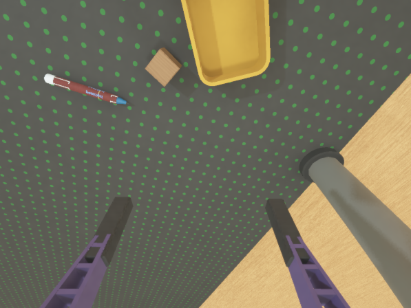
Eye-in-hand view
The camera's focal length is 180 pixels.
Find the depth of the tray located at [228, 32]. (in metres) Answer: That's 0.279 metres.
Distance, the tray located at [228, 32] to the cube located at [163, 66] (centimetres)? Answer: They're about 11.4 centimetres apart.
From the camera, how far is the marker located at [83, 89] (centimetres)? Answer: The marker located at [83, 89] sits about 31.1 centimetres away.
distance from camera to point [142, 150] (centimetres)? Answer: About 39.9 centimetres from the camera.
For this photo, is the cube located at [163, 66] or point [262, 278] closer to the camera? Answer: The cube located at [163, 66], it seems.
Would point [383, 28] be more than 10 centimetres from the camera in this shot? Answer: yes
